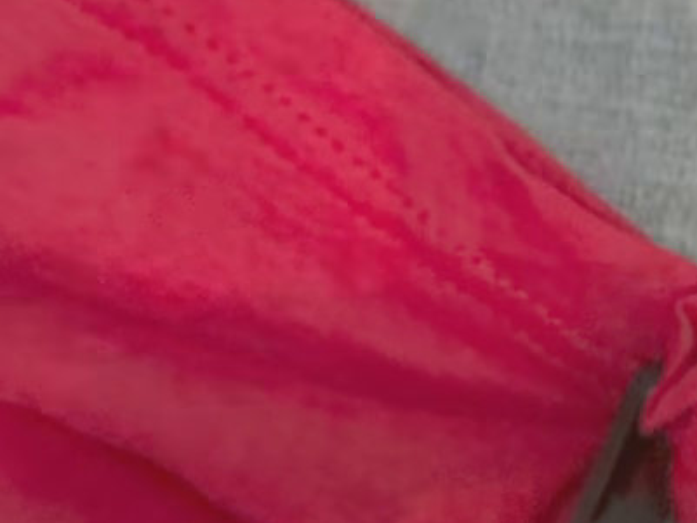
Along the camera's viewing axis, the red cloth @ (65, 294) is eleven centimetres out.
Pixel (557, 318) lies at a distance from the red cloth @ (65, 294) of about five centimetres.
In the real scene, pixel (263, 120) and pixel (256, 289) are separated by two centimetres, point to point.
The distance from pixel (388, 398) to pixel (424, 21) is four centimetres.
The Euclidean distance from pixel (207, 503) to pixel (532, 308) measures four centimetres.
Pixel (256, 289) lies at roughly ten centimetres from the camera.
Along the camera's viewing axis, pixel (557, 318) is nine centimetres out.
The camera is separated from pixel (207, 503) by eleven centimetres.
